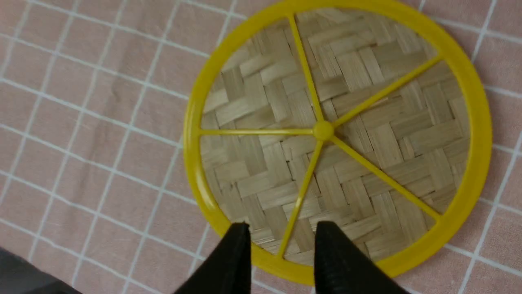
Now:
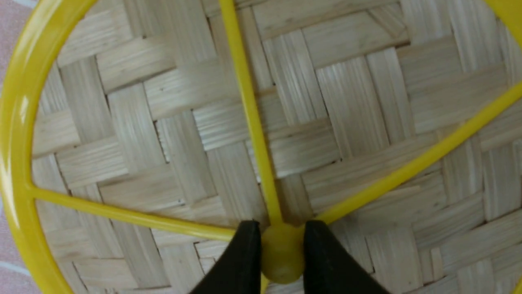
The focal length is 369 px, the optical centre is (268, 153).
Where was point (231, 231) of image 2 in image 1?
[299, 130]
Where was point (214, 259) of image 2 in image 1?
[290, 148]
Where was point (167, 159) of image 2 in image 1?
[269, 102]
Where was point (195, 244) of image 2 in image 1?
[280, 142]
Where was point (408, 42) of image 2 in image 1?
[376, 44]
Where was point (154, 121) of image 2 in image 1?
[264, 86]
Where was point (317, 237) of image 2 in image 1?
on the gripper
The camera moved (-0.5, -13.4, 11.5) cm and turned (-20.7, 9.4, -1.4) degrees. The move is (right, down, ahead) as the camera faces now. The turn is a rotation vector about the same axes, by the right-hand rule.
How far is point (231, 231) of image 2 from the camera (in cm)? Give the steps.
Match in image 1: (299, 130)
Lens distortion: small
Without the rotation = (299, 130) rotated by (20.7, -9.4, 1.4) degrees = (240, -14)
Shift in y = -14 - 231 = -245 px
Pixels from centre = -14 - 153 = -167 px
Depth = (focal length * move down - pixels from centre * move ahead) / shift = (369 * (-13.4) - (-167) * 11.5) / (-245) = (-4944.6 - (-1920.5)) / (-245) = -3024.1 / (-245) = 12.3 cm
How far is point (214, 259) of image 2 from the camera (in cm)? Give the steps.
Match in image 1: (290, 148)
Lens distortion: small
Without the rotation = (290, 148) rotated by (20.7, -9.4, 1.4) degrees = (230, 7)
Shift in y = 7 - 259 = -252 px
Pixels from centre = 7 - 153 = -146 px
Depth = (focal length * move down - pixels from centre * move ahead) / shift = (369 * (-13.4) - (-146) * 11.5) / (-252) = (-4944.6 - (-1679)) / (-252) = -3265.6 / (-252) = 13.0 cm
